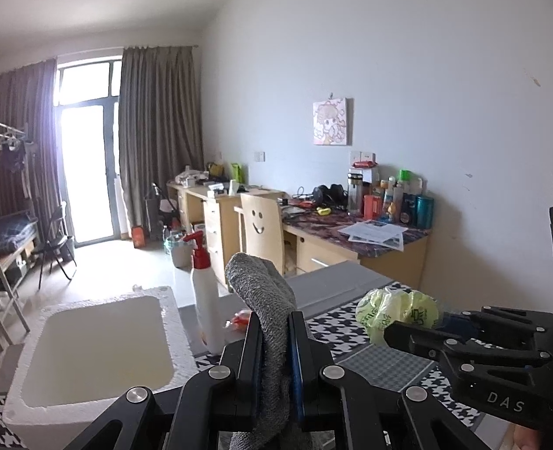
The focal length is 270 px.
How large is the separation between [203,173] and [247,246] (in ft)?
5.725

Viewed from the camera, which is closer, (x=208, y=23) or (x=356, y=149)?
(x=356, y=149)

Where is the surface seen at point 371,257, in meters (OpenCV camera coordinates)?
(0.301, 0.098, 0.815)

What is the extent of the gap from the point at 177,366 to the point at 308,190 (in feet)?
5.861

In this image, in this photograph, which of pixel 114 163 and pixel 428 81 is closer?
pixel 428 81

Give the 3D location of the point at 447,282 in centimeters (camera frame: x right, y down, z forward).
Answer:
(82.5, 25.8, 109.3)

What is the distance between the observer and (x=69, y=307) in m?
0.226

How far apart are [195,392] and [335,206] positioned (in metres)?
1.414

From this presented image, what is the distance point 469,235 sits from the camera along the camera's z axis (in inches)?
38.66

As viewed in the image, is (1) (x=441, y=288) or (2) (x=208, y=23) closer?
(1) (x=441, y=288)

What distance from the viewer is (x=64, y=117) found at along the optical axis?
2.584 meters

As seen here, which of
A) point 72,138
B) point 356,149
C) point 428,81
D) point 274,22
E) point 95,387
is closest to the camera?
point 95,387

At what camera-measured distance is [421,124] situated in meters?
1.103

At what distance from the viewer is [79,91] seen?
2625 mm

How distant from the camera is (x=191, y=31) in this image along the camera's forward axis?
3.129 metres

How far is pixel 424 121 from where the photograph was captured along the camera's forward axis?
3.562 ft

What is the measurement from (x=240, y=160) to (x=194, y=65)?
6.388 ft

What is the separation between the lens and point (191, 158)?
358.9 cm

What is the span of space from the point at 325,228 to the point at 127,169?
3.075 metres

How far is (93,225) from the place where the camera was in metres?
3.133

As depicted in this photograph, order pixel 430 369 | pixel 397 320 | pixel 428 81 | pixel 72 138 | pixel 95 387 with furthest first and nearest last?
pixel 72 138 → pixel 428 81 → pixel 430 369 → pixel 95 387 → pixel 397 320

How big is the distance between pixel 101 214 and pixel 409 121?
368.5cm

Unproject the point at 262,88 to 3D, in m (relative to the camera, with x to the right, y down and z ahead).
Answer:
(-0.118, -1.207, 2.160)
